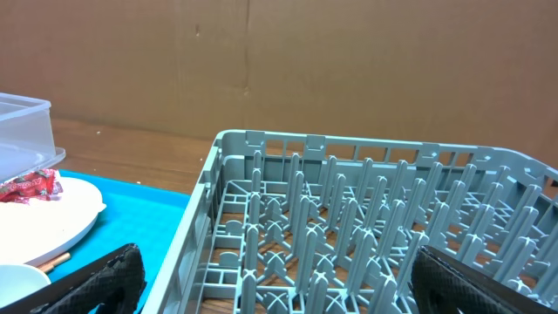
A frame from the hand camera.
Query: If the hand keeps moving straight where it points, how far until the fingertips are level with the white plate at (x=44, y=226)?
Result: Approx. 202 millimeters.
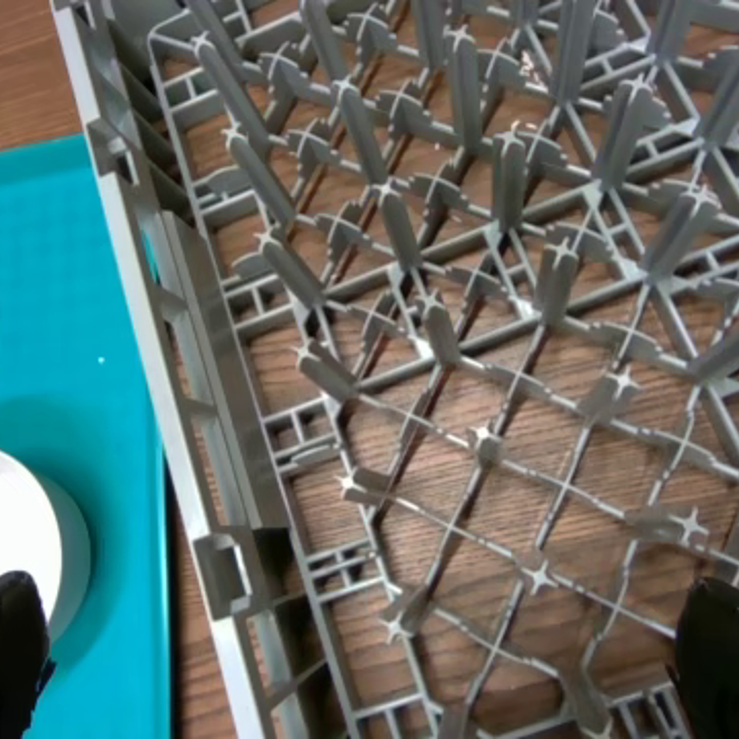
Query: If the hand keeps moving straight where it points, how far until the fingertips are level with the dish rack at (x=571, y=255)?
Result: Approx. 177 millimeters.
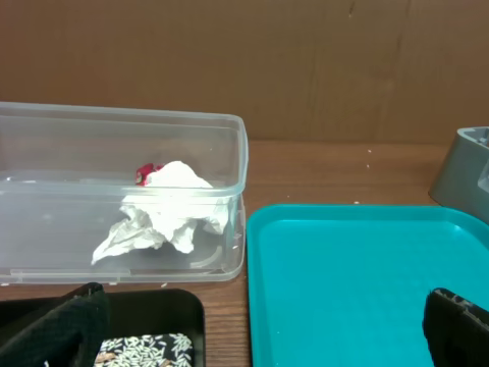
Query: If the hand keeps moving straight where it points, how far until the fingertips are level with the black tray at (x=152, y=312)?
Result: Approx. 114 millimeters.
